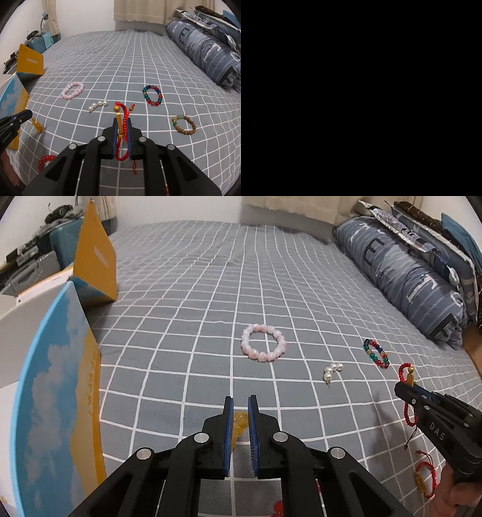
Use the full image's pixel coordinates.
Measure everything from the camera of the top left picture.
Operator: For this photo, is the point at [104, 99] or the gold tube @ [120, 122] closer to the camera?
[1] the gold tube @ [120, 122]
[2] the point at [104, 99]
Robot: 1
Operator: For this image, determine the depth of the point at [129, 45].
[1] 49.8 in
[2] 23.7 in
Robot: 2
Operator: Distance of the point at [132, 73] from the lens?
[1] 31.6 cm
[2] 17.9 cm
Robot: 1
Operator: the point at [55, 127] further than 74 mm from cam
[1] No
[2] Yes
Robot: 2
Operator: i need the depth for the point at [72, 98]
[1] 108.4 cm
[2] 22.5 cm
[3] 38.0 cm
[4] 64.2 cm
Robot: 2
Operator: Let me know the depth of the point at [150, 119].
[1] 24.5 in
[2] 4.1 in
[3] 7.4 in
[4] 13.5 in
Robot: 3
